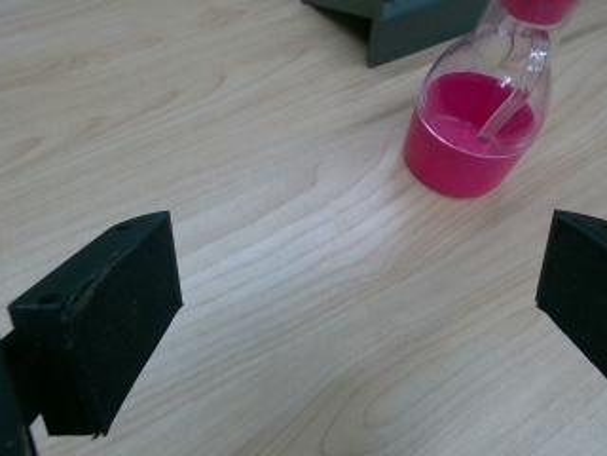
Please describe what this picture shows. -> The picture shows a light wood-grain surface with a clear and pink container and part of a dark grey-green object near the top, while two dark gripper fingers are visible at the left and right edges.
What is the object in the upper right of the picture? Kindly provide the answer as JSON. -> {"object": "clear bottle with a pink base and a pink top"}
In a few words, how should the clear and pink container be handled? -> Grip gently and keep upright.
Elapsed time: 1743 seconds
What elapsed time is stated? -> The stated elapsed time is 1743 seconds.
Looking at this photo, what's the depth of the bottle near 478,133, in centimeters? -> 19.3 cm
